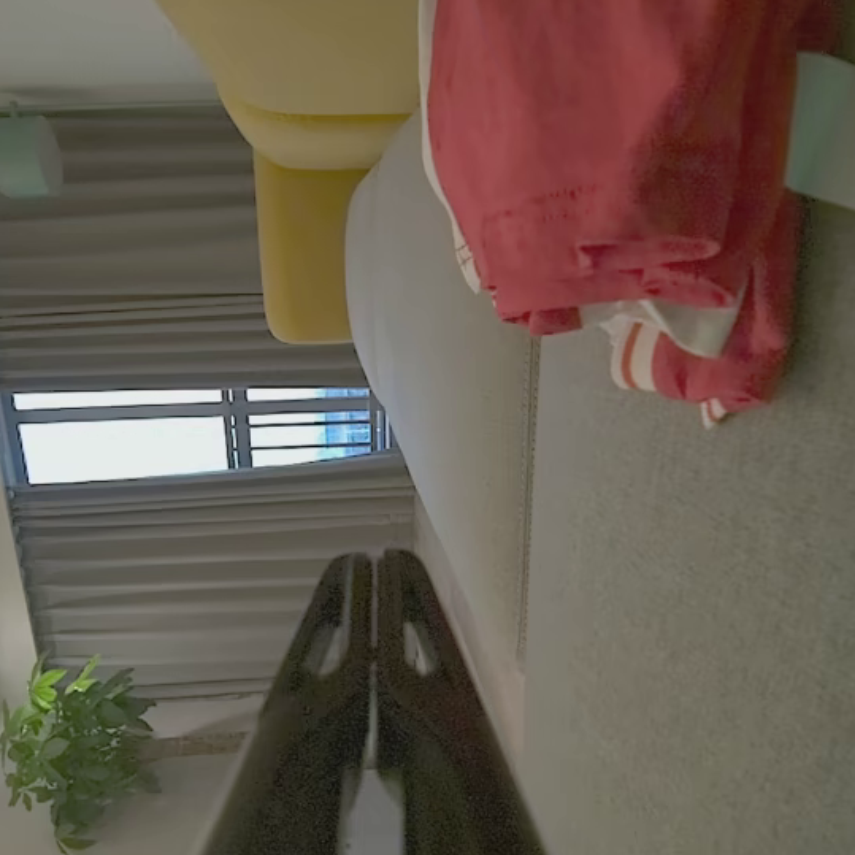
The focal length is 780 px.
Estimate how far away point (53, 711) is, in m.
3.411
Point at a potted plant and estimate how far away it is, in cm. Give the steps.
Pixel: (80, 725)
Endpoints: (74, 676), (85, 847)
Apparent span = sqrt((85 - 74)**2 + (847 - 676)**2) = 171 px
Actual span ~ 73.1 cm
Distance = focal length * actual span / apparent span = 780 * 73.1 / 171 = 333.4 cm
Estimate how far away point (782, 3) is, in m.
0.144
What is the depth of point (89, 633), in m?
4.162
